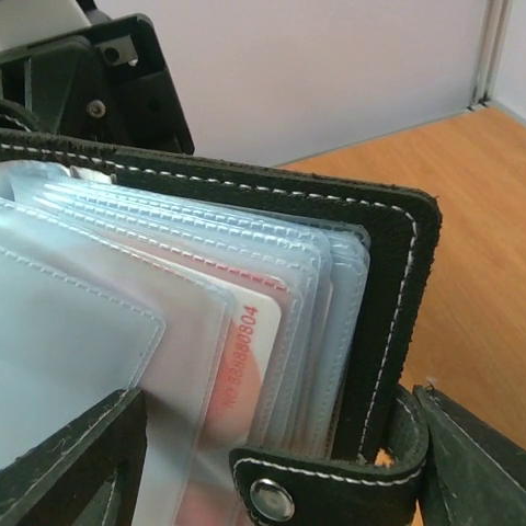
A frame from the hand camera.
The arm's lateral step to align the jaws with the metal snap at (271,499) is 0.1 centimetres left.
From the viewpoint of this photo, the metal snap at (271,499) is 7.6 centimetres away.
